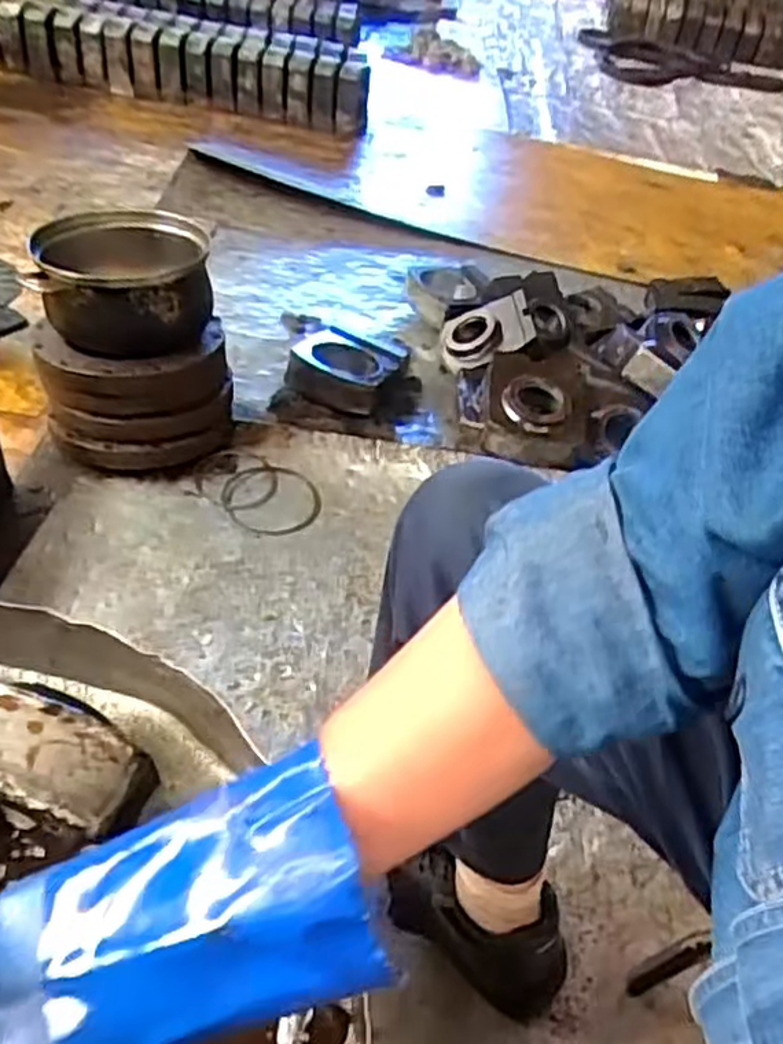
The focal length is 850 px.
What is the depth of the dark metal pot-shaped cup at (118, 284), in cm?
115.6
